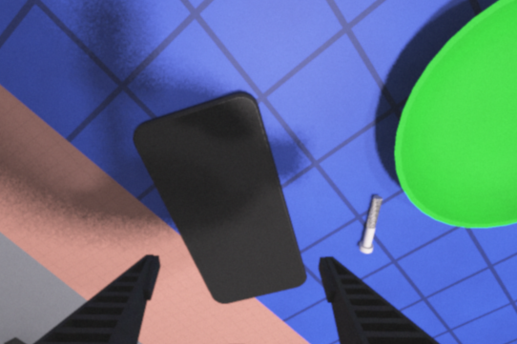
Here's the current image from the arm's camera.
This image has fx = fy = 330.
gripper aim correction toward the bowl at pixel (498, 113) (inches; use signs: + is left and down):
-6, -1
sideways offset of the bolt from fingertips (inches; positive means left):
-4
the bolt forward offset from the gripper tips along the tool axis (inches):
3
sensor-to-bowl distance (inches):
7
jaw tips to the phone forward along the approach axis (inches):
3
TCP delta to the spot at pixel (260, 124) (inches; use signs: + is left and down and forward):
0, -1, 3
